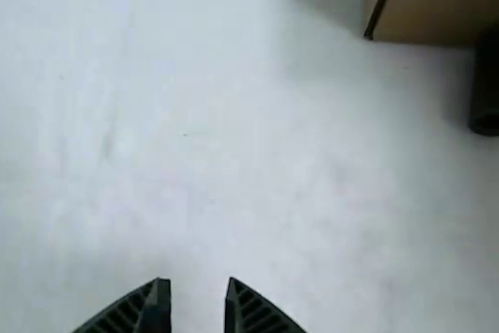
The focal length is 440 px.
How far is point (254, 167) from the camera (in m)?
0.17
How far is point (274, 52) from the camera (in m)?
0.19
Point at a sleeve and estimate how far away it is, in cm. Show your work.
Pixel: (486, 89)
Opposite edges: (484, 30), (484, 135)
Span in pixels = 135 - 30 = 105 px
True span ≈ 3.9 cm
Distance = focal length · true span / span in pixels = 440 · 3.9 / 105 = 16.3 cm
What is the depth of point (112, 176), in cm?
17.4
